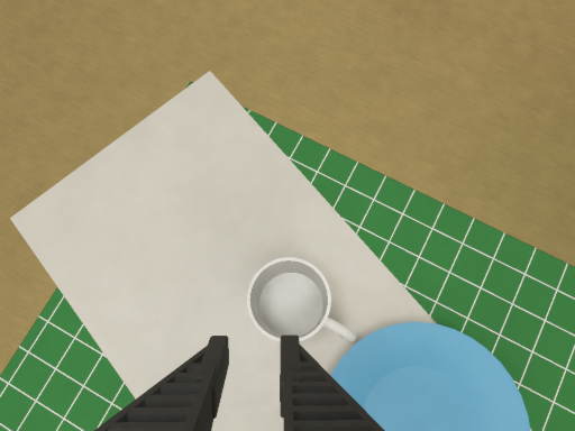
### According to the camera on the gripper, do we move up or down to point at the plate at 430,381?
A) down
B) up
A

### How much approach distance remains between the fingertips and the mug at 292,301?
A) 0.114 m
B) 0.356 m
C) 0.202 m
B

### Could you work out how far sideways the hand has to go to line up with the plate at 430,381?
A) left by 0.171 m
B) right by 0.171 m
B

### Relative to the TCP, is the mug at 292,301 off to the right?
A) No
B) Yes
B

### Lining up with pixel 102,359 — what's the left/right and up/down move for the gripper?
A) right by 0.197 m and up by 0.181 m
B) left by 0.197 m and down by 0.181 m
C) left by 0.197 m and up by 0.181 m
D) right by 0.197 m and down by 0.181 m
B

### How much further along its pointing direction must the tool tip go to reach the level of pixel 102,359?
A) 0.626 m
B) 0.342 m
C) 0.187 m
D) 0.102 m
B

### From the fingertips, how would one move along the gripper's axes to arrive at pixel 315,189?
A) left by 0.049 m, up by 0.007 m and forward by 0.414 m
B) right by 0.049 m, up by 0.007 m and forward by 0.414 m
B

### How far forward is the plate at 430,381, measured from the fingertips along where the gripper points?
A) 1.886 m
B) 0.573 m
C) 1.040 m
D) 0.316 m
D

